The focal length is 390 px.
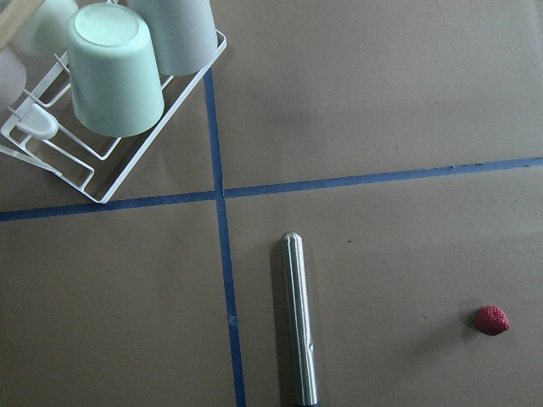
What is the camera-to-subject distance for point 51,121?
0.878 ft

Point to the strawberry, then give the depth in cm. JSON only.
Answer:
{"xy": [490, 319], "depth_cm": 40.7}

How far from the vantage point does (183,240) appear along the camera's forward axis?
0.420 m

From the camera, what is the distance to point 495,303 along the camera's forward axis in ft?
1.425

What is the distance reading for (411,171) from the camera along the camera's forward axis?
445 millimetres

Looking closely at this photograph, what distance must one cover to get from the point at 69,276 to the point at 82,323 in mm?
50

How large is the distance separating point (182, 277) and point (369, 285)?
0.200 metres

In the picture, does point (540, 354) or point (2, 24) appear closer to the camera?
point (2, 24)

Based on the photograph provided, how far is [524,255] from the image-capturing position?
44.3 centimetres

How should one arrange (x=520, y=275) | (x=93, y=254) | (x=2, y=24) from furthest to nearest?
(x=520, y=275) → (x=93, y=254) → (x=2, y=24)

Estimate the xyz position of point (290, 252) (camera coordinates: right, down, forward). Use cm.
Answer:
(1.9, 4.8, 41.1)

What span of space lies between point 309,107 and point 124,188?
0.221m

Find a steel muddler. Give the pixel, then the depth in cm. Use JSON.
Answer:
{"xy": [299, 322], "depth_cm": 40.3}

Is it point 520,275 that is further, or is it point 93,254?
point 520,275

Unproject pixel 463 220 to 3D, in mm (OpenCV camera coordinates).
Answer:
(215, 17, 442)

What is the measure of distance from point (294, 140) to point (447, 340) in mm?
274

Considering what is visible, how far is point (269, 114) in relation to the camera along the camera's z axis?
441 millimetres

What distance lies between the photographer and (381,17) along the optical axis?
0.461 metres

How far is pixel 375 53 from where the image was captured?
1.497 ft
